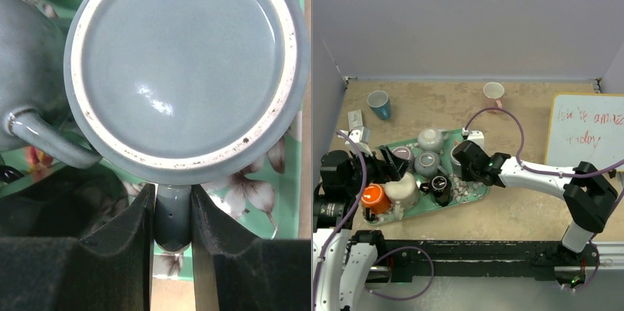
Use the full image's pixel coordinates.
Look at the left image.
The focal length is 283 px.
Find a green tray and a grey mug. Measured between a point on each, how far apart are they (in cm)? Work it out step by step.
Green tray: pixel (285, 182), depth ≈ 19.7 cm
Grey mug: pixel (185, 78), depth ≈ 11.3 cm
Gap across the image ≈ 8.8 cm
Depth gap = 19.7 − 11.3 = 8.4 cm
Total distance = √(gap across the image² + depth gap²) = √(8.8² + 8.4²) = 12.2 cm
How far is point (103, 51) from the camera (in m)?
0.12
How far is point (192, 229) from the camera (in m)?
0.09
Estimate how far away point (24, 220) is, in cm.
14.5
